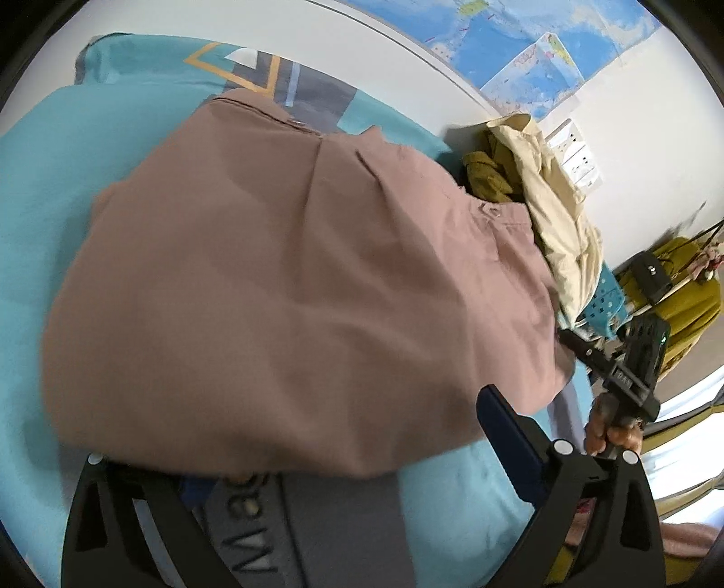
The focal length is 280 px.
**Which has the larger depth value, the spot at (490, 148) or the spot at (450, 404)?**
The spot at (490, 148)

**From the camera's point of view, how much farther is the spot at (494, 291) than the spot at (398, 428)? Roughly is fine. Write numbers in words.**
Eleven centimetres

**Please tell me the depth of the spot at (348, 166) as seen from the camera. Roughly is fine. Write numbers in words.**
Sixteen centimetres

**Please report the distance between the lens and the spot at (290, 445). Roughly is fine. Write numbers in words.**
Nine centimetres

